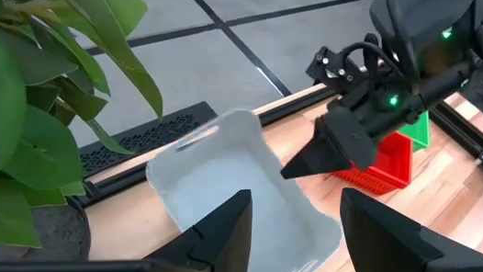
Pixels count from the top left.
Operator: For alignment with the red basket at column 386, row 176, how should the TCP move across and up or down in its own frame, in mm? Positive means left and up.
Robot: (-182, -151)
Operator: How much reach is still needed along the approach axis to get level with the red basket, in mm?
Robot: 350
